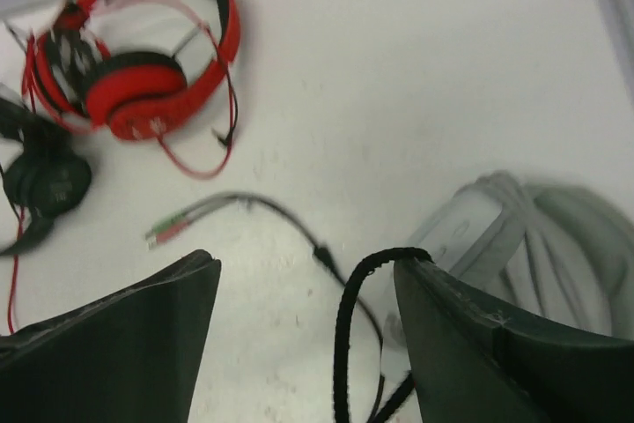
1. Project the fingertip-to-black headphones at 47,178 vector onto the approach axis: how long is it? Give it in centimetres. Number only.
15.6
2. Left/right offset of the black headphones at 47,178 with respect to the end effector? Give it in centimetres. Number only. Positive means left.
+23.2
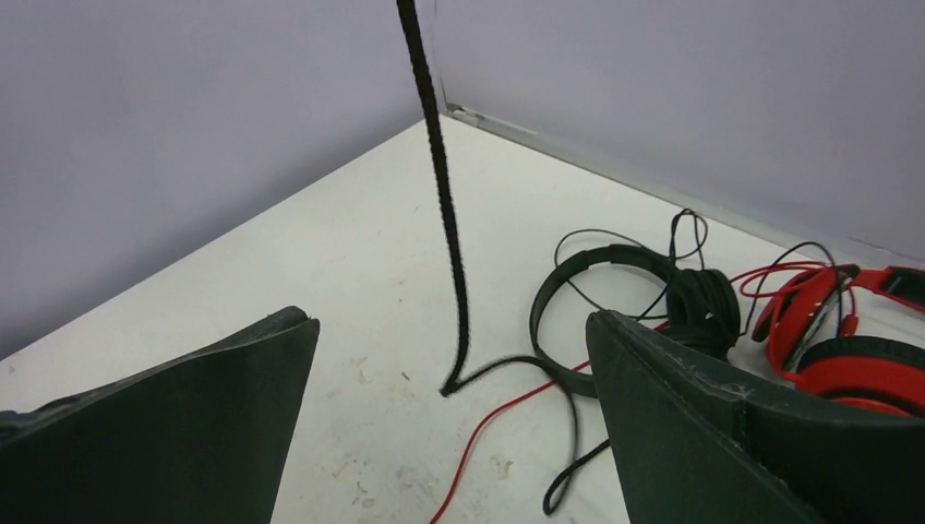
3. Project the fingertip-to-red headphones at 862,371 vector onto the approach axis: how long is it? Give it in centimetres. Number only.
4.9
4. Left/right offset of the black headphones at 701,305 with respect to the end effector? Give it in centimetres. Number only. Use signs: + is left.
-18.9
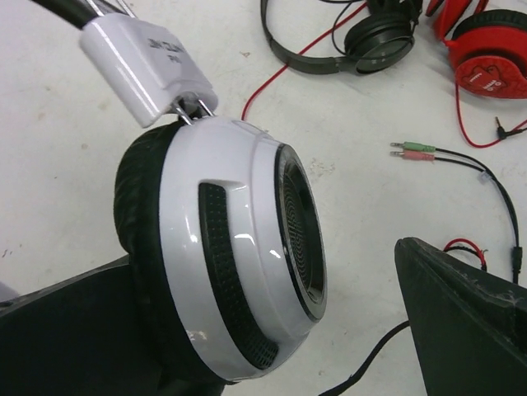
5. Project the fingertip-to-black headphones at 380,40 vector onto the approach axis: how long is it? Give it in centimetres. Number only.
25.0
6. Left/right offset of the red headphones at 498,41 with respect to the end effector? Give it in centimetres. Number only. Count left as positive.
-18.9
